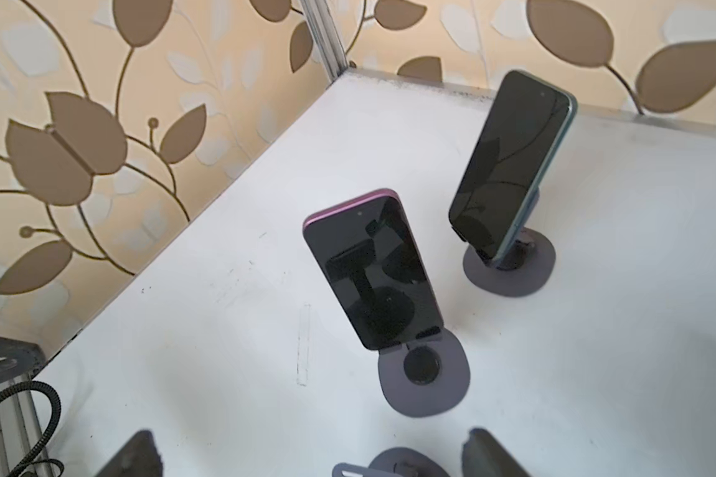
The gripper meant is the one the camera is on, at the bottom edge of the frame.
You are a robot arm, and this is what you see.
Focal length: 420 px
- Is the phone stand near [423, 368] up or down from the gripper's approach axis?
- For pointing at the phone stand near [423, 368], the required vertical shift in the tool frame is down.
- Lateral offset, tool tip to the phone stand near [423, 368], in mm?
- 107 mm right to line up with the phone stand near [423, 368].
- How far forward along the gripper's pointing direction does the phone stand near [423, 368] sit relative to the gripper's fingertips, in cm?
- 22.4 cm along the approach axis.
